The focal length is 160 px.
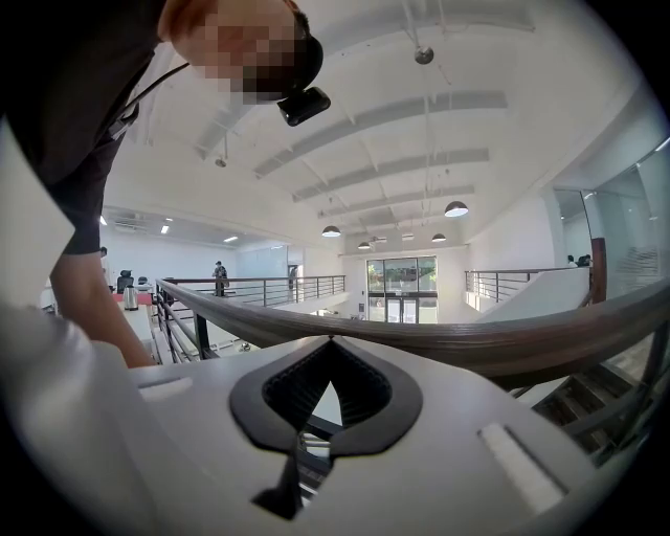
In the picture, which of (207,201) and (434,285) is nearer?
(207,201)

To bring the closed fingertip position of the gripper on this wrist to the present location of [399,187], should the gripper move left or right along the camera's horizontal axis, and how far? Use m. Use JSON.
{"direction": "right", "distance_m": 1.486}

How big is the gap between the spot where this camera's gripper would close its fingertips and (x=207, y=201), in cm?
304.4

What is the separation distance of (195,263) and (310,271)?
4.168m

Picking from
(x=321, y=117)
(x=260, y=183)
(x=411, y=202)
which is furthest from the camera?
(x=411, y=202)

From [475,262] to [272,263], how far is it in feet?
19.995

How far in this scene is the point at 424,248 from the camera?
485.8 cm

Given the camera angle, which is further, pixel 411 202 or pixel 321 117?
pixel 411 202

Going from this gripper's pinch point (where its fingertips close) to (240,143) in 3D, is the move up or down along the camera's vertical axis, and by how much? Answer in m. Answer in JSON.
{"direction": "up", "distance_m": 1.941}

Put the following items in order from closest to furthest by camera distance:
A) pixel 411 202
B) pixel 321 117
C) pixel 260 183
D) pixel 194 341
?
1. pixel 194 341
2. pixel 321 117
3. pixel 260 183
4. pixel 411 202

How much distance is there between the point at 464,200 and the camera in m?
3.152

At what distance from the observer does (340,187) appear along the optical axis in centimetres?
311.1

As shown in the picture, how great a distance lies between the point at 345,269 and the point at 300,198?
3.293m

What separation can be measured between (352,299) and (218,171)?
552.5 cm

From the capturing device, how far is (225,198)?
2.364 m

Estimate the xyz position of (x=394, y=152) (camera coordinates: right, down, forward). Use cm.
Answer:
(102.4, -190.8, 225.3)

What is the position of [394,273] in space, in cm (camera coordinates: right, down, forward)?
(221.7, 30.2, 557.3)

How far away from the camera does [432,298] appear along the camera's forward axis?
4983 millimetres

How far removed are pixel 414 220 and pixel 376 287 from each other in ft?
8.935

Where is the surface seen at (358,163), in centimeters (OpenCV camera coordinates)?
(46.4, -186.9, 261.4)

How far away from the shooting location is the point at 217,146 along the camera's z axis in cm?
159.7

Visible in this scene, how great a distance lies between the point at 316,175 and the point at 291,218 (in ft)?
4.237

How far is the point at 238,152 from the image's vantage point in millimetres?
2079

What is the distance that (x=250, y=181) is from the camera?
2754 millimetres

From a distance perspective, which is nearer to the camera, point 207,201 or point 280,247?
point 207,201

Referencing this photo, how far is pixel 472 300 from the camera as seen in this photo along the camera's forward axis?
3628 mm

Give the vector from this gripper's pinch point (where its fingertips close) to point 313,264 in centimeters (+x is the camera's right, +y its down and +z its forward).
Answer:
(-58.6, -8.8, 462.8)
